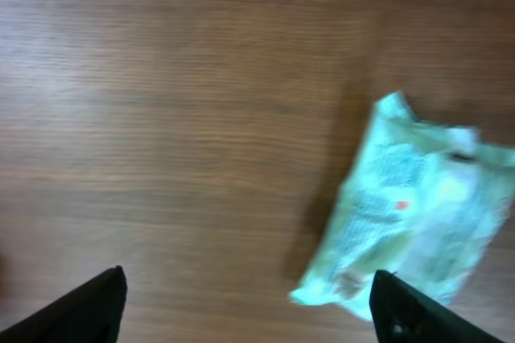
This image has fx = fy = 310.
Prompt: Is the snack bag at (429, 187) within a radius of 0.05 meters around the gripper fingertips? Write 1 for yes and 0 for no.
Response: 0

